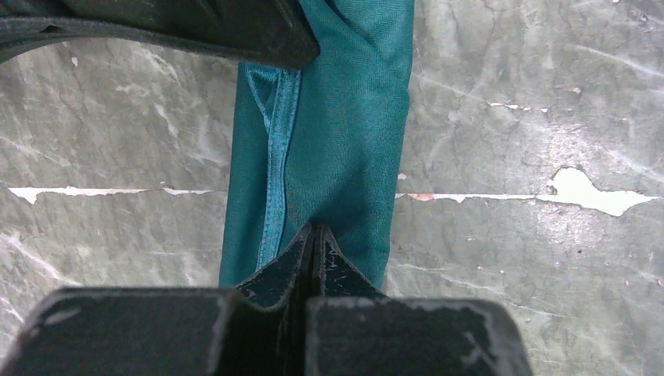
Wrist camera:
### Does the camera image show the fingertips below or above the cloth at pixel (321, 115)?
Below.

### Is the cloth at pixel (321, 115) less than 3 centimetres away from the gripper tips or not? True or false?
False.

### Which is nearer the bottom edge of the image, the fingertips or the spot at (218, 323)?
The spot at (218, 323).

